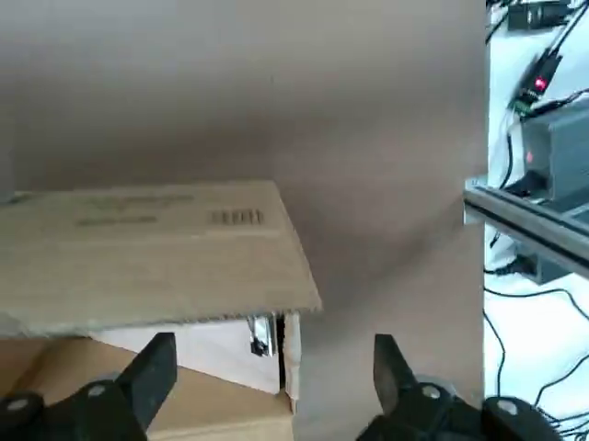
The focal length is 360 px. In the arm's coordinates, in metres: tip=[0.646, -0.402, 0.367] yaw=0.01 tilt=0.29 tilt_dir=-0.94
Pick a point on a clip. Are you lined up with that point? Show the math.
Clip: pixel (259, 335)
Where the gripper would land: (247, 169)
Gap right in the picture ≈ -0.001 m
Gap up in the picture ≈ -0.165 m
Picture right, in the arm's axes = (cos(yaw), sin(yaw)) = (cos(0.01), sin(0.01)) = (1.000, 0.010)
Picture up, in the arm's axes = (-sin(yaw), cos(yaw)) = (-0.010, 1.000)
Move = gap right · picture right + gap up · picture up = -0.001 · (1.000, 0.010) + (-0.165) · (-0.010, 1.000) = (0.001, -0.165) m
Target = tip + move = (0.646, -0.402) + (0.001, -0.165) = (0.647, -0.567) m
Length of the move = √(0.001² + (-0.165)²) = 0.165 m
Lined up (within 0.02 m)? 0.165 ≥ 0.02, so no
